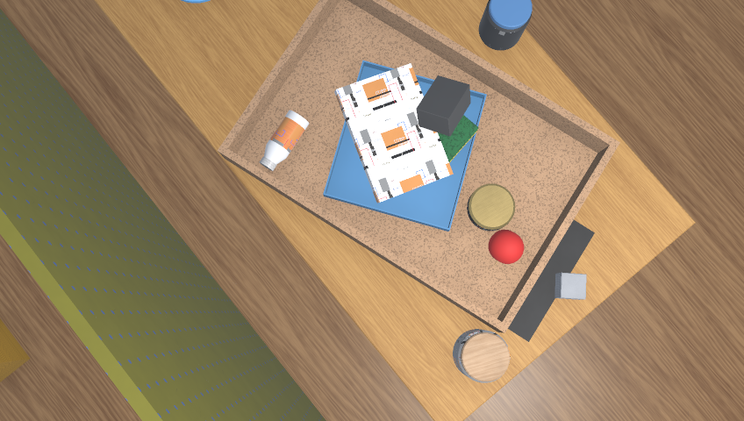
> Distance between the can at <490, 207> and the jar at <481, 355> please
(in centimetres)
Roughly 27 cm
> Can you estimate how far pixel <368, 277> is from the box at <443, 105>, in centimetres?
Roughly 34 cm
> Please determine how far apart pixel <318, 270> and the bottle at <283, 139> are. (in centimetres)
Roughly 25 cm
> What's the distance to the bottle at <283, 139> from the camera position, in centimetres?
Roughly 139 cm
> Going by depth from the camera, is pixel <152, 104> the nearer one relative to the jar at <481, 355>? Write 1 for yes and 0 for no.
0
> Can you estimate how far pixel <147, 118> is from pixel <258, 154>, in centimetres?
Roughly 96 cm
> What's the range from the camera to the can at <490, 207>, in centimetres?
Roughly 139 cm
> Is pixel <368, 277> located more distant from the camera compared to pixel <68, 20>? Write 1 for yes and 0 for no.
0
